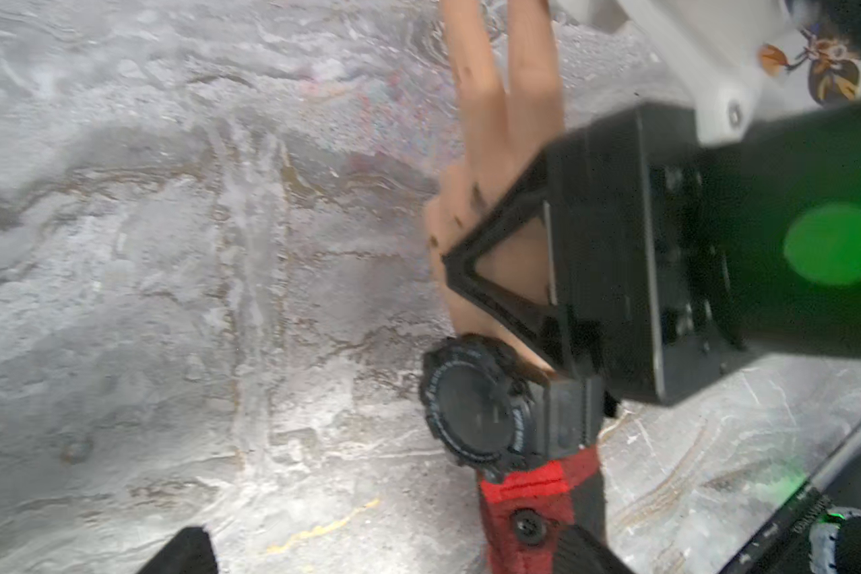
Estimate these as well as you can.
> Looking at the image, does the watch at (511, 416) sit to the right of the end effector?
yes
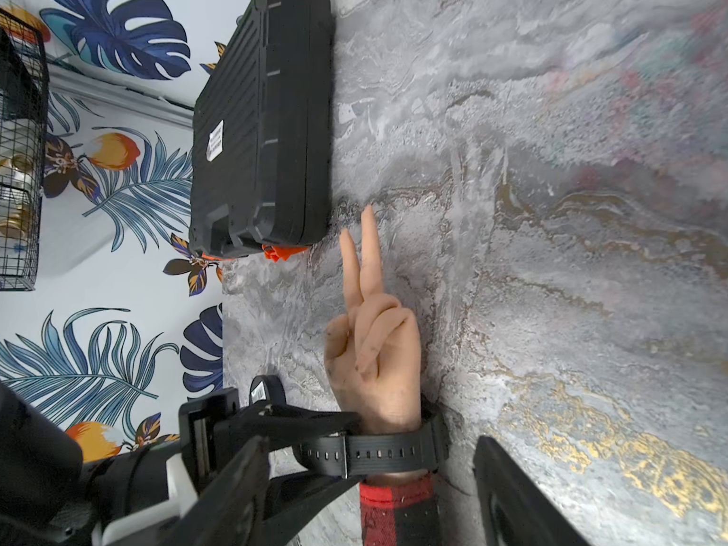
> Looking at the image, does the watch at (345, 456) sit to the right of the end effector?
no
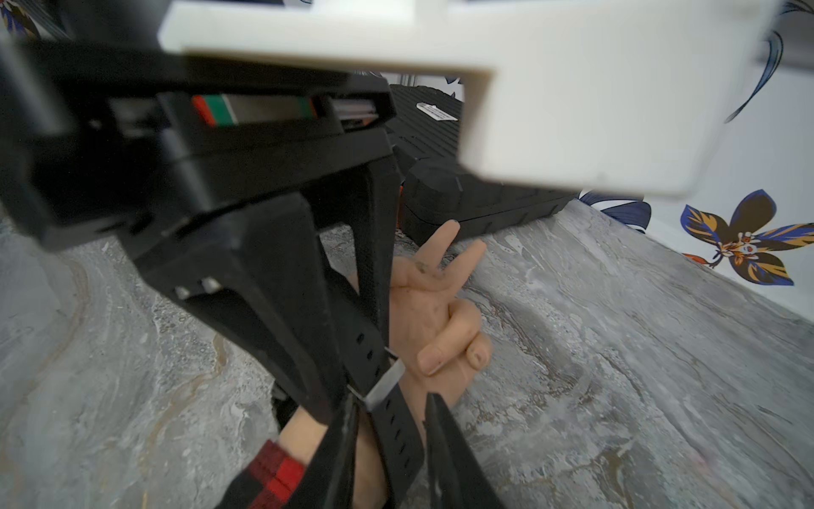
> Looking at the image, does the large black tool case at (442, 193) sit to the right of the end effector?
yes
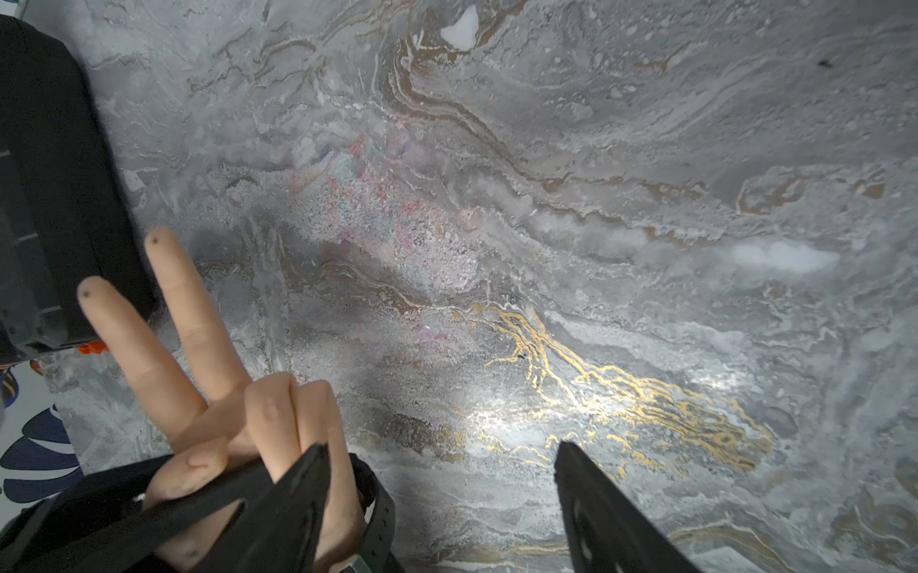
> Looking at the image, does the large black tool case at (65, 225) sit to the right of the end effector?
no
